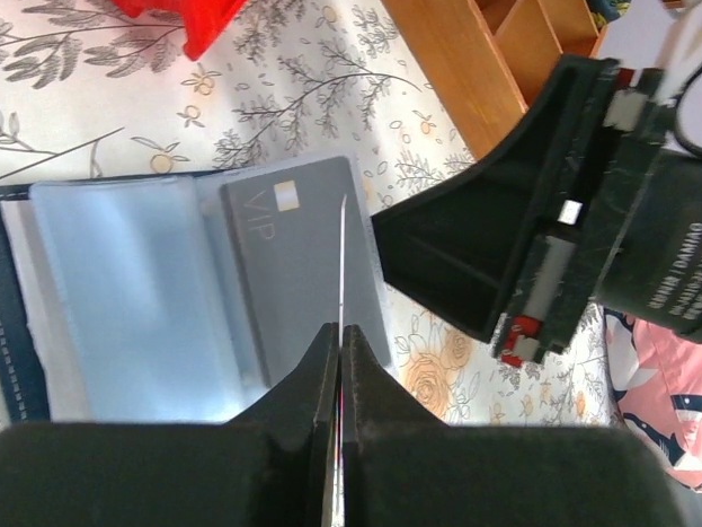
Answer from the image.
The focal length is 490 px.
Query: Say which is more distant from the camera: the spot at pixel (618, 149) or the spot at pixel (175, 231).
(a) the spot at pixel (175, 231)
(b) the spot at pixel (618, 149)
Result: (a) the spot at pixel (175, 231)
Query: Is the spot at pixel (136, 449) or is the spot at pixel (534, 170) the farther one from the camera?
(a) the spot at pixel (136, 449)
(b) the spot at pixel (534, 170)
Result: (b) the spot at pixel (534, 170)
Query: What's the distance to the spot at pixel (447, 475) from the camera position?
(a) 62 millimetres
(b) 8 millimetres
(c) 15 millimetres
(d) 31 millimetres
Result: (d) 31 millimetres
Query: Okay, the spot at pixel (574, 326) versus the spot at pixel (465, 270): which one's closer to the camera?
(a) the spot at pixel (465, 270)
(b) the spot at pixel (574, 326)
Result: (b) the spot at pixel (574, 326)
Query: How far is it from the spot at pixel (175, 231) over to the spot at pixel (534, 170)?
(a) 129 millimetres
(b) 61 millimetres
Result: (a) 129 millimetres
